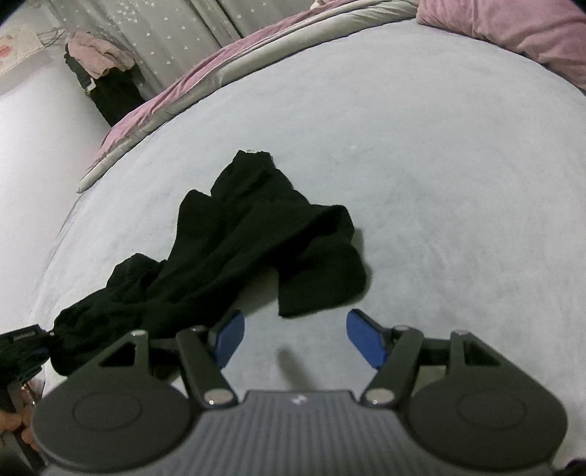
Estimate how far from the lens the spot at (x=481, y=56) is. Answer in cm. Close to 28.4 centimeters.
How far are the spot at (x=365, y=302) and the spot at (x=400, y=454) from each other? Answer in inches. ~5.6 inches
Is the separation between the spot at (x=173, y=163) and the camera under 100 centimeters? yes
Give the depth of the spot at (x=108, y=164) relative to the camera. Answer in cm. 100.9 centimeters or so.
